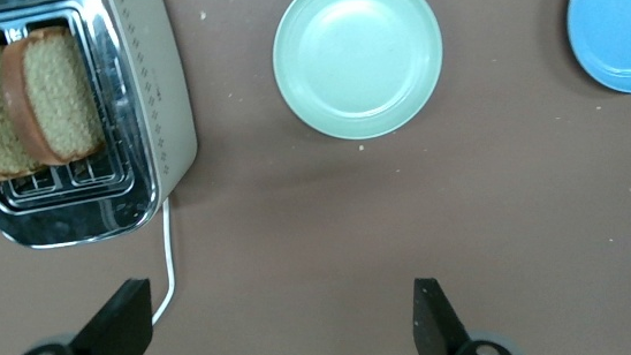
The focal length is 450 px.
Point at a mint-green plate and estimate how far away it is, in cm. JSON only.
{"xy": [357, 54], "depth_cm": 54.3}
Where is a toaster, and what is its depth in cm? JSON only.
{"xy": [153, 92], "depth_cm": 41.4}
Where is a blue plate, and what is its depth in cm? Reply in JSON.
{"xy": [630, 10], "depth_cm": 54.1}
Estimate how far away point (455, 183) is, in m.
0.588
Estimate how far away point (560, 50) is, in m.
0.556
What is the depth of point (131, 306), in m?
0.135
